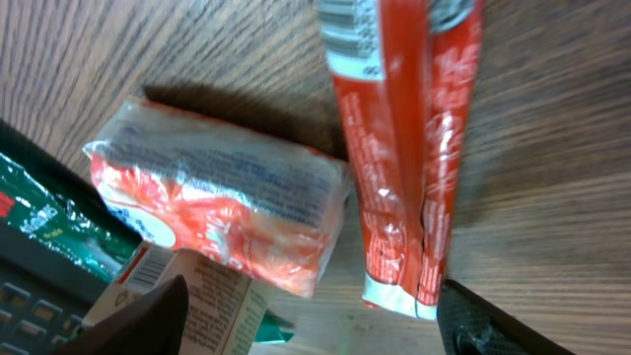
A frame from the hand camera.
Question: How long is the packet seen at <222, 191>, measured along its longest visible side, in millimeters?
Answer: about 73 mm

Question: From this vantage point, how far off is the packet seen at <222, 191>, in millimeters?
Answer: about 81 mm

